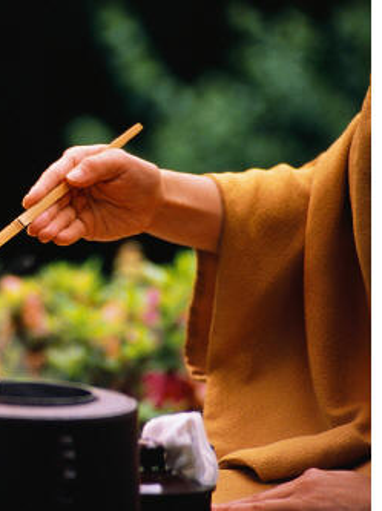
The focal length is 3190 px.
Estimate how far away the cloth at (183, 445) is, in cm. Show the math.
Edge pixels: (140, 443), (210, 443)
Actual size ~ 5.3 cm
Size in pixels = 210 - 140 = 70 px
Distance = focal length * actual size / size in pixels = 3190 * 5.3 / 70 = 241.5 cm
